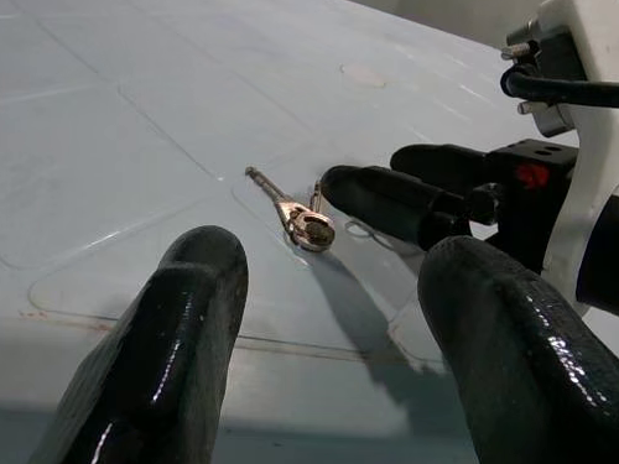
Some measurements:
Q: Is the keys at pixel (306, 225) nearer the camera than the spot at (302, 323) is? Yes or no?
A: No.
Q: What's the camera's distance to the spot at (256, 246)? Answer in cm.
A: Approximately 22.5 centimeters.
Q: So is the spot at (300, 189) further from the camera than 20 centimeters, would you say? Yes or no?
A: Yes.
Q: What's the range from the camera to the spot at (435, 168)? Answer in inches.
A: Around 10.1 inches.
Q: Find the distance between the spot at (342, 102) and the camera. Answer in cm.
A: The depth is 41.9 centimeters.
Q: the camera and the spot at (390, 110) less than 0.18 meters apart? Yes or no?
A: No.
